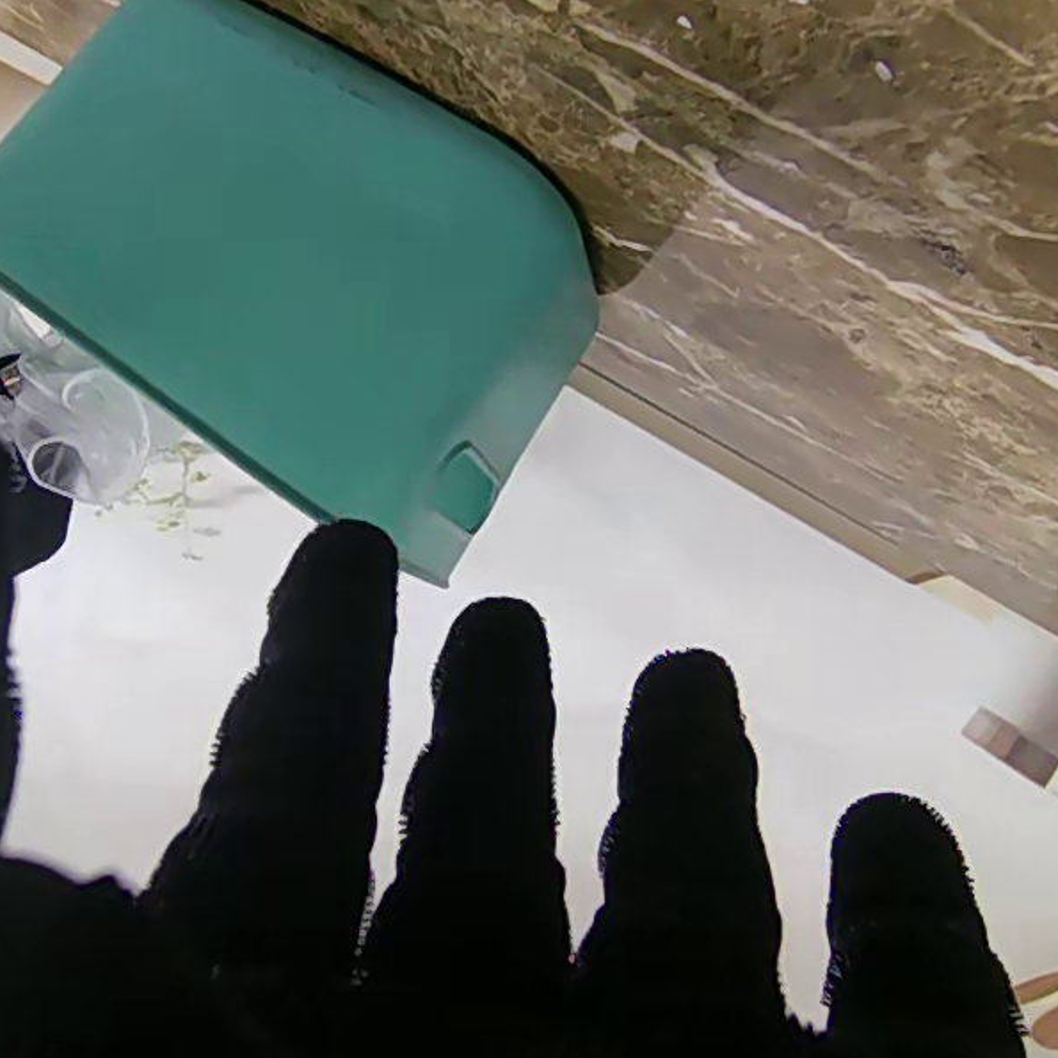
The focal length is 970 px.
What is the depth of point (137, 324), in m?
0.350
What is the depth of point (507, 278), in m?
0.342
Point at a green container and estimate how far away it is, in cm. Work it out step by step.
Position in the image: (246, 214)
Endpoints: (179, 417), (409, 89)
Size in the image = √((409 - 179)² + (417 - 89)²) = 401 px
Real size ≈ 14.4 cm
Depth = focal length · real size / size in the image = 970 · 14.4 / 401 = 34.8 cm
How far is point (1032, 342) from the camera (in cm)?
25.3
